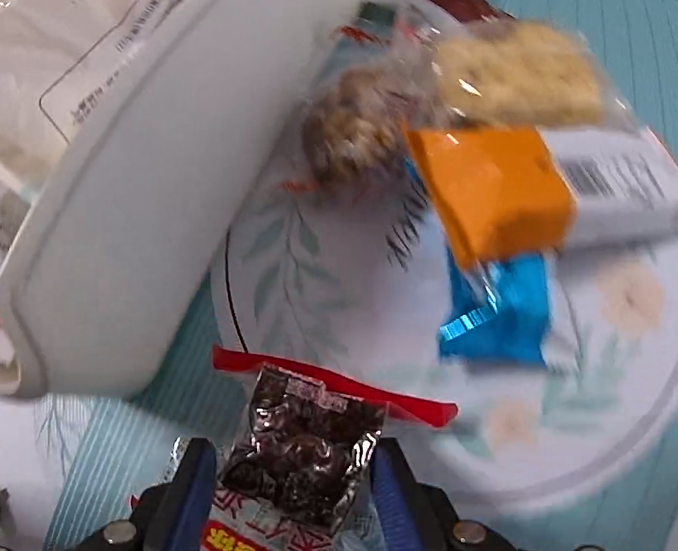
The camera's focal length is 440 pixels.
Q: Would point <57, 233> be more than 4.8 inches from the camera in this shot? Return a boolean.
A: False
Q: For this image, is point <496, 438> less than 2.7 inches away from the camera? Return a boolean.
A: False
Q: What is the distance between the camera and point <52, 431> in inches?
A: 6.2 inches
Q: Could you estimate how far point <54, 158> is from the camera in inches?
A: 3.5 inches
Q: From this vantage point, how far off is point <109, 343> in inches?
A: 4.7 inches
